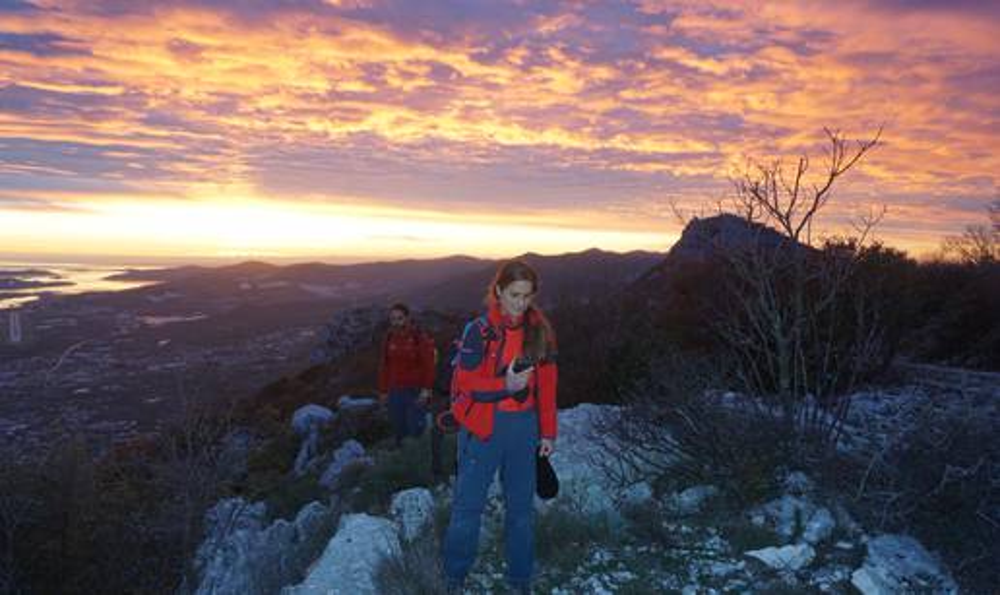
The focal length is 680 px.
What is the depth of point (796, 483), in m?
5.008
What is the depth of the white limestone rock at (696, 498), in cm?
506.2
